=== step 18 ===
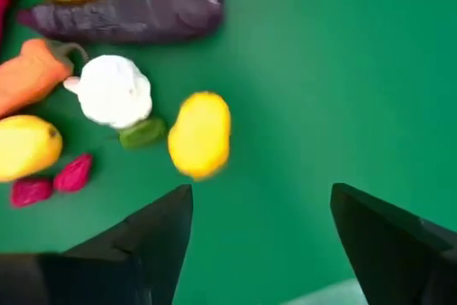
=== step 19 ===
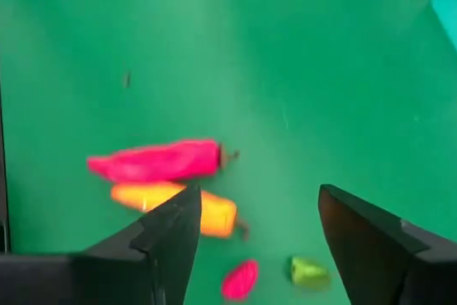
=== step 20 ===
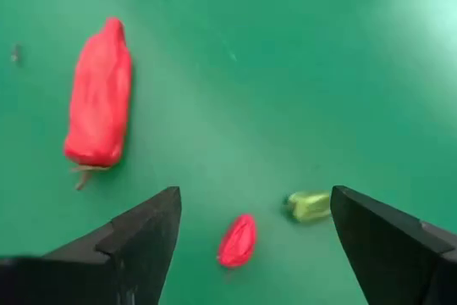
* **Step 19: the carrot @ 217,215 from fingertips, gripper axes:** 3 centimetres left, 9 centimetres down, 12 centimetres forward
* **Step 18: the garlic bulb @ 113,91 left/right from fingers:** 10 centimetres left
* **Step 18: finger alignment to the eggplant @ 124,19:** 9 centimetres left, 8 centimetres up
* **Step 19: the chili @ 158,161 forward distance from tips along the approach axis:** 15 centimetres
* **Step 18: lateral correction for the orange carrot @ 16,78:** 18 centimetres left
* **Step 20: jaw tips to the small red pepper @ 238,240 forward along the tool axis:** 8 centimetres
